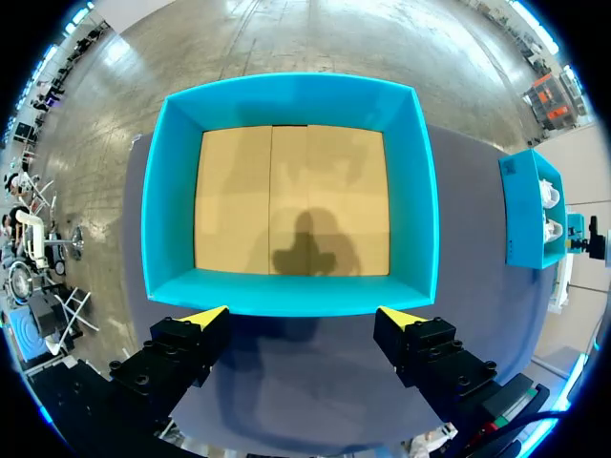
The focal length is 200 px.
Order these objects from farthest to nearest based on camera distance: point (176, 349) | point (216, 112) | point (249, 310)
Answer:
point (216, 112) > point (249, 310) > point (176, 349)

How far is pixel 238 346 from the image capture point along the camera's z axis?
340mm

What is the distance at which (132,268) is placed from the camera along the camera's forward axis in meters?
0.339

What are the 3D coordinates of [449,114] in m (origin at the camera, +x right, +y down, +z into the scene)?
(1.138, -0.931, 1.067)

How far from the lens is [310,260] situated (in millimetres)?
338

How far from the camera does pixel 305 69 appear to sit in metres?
1.080

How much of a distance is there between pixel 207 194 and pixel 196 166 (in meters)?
0.062

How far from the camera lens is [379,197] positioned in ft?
1.111

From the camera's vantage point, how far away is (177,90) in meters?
1.089

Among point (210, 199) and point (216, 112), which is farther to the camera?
point (210, 199)

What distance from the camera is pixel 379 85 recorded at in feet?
0.683

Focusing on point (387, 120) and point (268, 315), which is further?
point (387, 120)

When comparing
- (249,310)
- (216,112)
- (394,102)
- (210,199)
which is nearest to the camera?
(249,310)

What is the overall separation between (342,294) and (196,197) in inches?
11.94

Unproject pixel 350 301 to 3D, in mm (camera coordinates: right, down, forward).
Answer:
(55, 79, 223)

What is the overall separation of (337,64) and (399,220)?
1.443 metres

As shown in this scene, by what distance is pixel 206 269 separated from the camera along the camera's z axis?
0.338 m

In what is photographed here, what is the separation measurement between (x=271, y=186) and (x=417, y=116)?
258 millimetres

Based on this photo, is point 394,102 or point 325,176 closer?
point 394,102

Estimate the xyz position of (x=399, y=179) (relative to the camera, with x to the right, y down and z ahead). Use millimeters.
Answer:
(155, -88, 294)

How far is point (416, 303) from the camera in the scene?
7.99 inches

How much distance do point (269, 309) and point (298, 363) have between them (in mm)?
224

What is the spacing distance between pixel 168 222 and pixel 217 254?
0.109 metres
